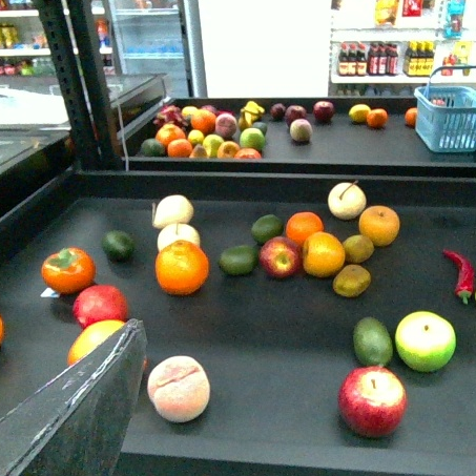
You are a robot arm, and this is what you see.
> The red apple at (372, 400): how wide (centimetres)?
8.1 cm
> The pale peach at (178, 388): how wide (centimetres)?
7.1 cm
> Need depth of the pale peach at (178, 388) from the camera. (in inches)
20.1 in
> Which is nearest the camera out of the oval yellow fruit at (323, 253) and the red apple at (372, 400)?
the red apple
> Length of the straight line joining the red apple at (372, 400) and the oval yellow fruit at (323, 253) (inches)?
13.5 in
